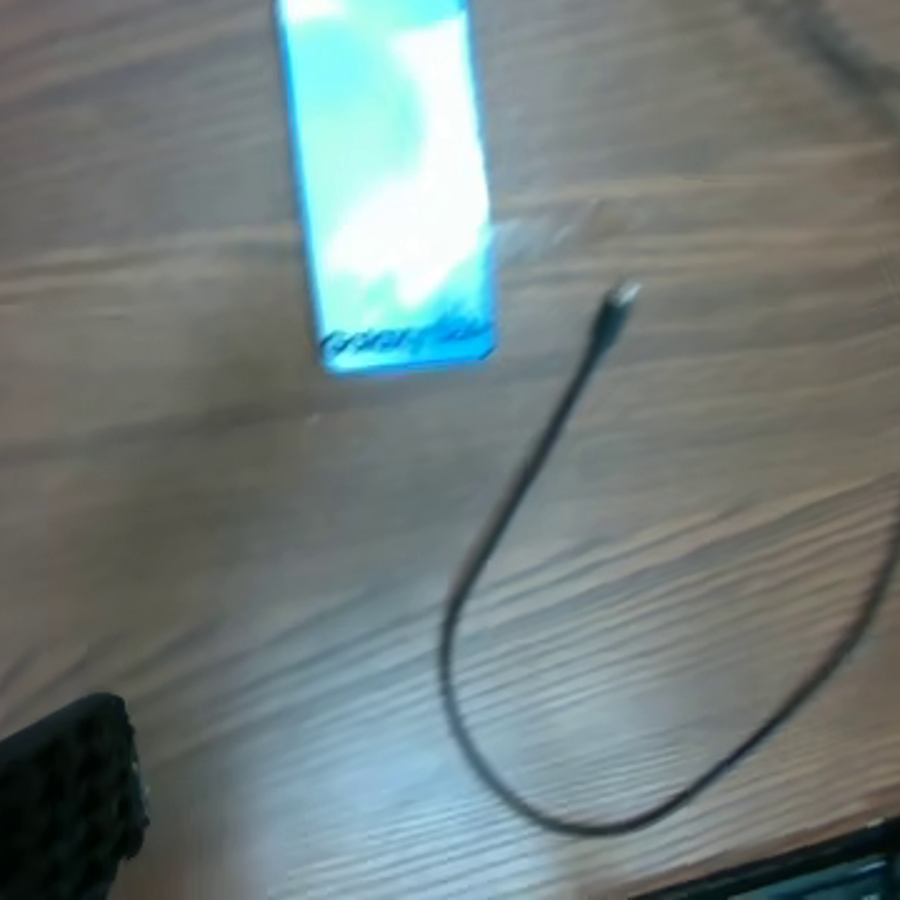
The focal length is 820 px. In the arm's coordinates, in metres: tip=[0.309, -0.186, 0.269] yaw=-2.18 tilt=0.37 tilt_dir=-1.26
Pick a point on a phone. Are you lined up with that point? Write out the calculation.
Phone: pixel (386, 128)
Where the gripper would land: (385, 424)
Gap right in the picture ≈ 0.001 m
Gap up in the picture ≈ 0.124 m
Picture right, in the arm's axes = (cos(yaw), sin(yaw)) = (cos(-2.18), sin(-2.18)) = (-0.572, -0.820)
Picture up, in the arm's axes = (-sin(yaw), cos(yaw)) = (0.820, -0.572)
Move = gap right · picture right + gap up · picture up = 0.001 · (-0.572, -0.820) + 0.124 · (0.820, -0.572) = (0.101, -0.072) m
Goal = tip + move = (0.309, -0.186) + (0.101, -0.072) = (0.410, -0.258) m
Distance to move = √(0.101² + (-0.072)²) = 0.124 m
Lined up (within 0.02 m)? 0.124 ≥ 0.02, so no
